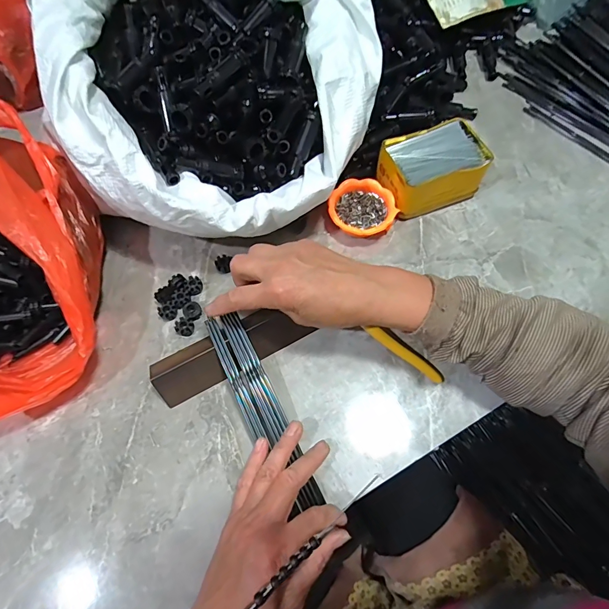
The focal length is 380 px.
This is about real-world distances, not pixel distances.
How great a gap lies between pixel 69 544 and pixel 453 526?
409 millimetres

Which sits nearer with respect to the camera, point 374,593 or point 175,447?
point 175,447

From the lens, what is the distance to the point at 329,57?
389 millimetres

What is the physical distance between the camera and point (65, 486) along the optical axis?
0.347 m

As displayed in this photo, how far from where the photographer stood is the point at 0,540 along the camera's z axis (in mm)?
331

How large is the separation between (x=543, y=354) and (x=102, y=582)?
405 mm

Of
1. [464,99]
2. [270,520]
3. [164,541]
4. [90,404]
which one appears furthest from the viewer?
[464,99]

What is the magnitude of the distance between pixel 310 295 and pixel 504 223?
295mm

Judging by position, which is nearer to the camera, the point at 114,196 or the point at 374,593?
the point at 114,196

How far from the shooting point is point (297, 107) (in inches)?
15.07

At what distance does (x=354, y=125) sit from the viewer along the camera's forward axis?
1.334ft

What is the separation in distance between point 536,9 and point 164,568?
0.934m

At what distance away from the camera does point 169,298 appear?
414mm

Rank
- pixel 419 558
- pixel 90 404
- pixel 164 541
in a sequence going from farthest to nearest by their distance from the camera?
pixel 419 558
pixel 90 404
pixel 164 541

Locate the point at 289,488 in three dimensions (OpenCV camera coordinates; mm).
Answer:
(-12, 147, 306)

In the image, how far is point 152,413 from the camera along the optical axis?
0.375 m

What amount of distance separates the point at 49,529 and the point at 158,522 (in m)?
0.096

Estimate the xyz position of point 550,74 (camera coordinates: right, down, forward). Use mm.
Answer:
(362, -338, 563)

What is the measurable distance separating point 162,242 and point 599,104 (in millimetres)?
615

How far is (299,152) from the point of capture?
398mm

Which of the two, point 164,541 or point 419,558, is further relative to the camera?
point 419,558

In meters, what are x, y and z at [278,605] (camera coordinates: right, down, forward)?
(-0.018, 0.210, 0.268)

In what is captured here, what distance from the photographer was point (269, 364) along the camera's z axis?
0.394 m
